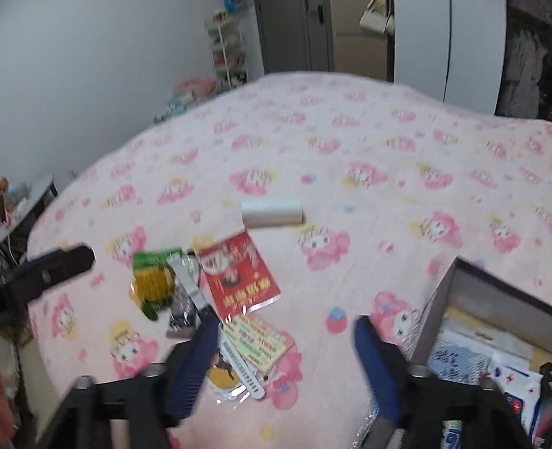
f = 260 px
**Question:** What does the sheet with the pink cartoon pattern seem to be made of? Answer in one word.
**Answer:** Fabric

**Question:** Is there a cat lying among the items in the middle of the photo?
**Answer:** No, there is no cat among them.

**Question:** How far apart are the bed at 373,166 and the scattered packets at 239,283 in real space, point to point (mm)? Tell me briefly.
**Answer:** I'd say 375 millimetres.

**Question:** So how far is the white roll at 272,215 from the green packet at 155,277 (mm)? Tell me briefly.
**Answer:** The distance is about 208 millimetres.

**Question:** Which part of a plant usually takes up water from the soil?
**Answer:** The roots

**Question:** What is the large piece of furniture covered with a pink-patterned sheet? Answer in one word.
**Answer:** Bed

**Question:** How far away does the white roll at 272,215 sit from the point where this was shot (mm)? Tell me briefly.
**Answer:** Estimated at 420 millimetres.

